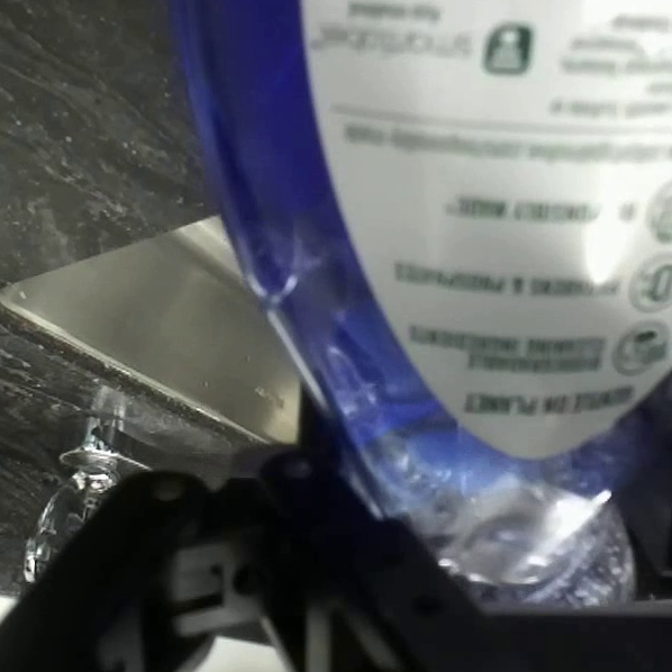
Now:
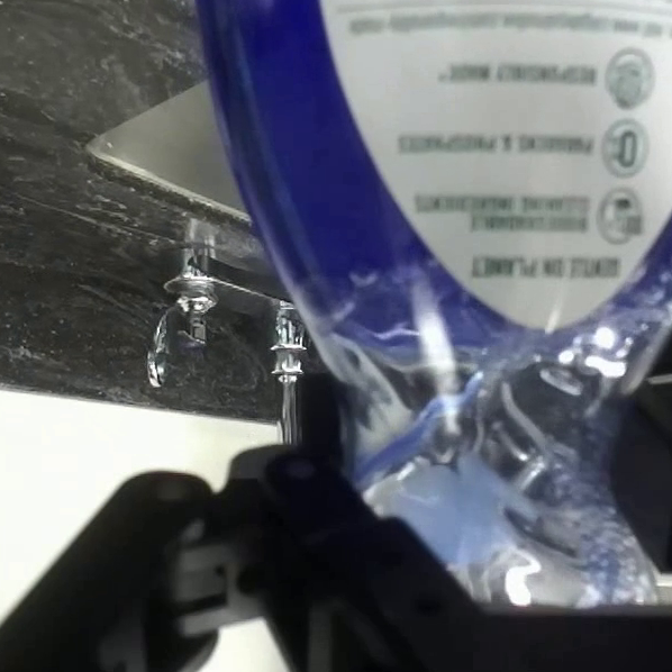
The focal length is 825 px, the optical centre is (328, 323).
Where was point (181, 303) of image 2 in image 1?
[76, 480]
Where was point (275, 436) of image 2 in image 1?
hidden
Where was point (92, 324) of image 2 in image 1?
out of view
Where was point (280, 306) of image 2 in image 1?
hidden
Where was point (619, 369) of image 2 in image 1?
moved
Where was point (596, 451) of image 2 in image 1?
moved
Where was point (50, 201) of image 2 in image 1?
out of view
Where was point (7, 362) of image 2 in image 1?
out of view
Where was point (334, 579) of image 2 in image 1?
on the gripper
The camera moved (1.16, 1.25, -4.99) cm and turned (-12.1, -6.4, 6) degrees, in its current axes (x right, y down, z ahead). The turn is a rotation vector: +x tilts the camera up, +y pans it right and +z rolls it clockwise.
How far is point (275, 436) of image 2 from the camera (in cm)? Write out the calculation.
In image 1: hidden, so can't triangulate
Estimated depth ≈ 75.2 cm
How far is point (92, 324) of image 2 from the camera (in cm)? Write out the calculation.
In image 1: out of view, so can't triangulate
Estimated depth ≈ 61.0 cm
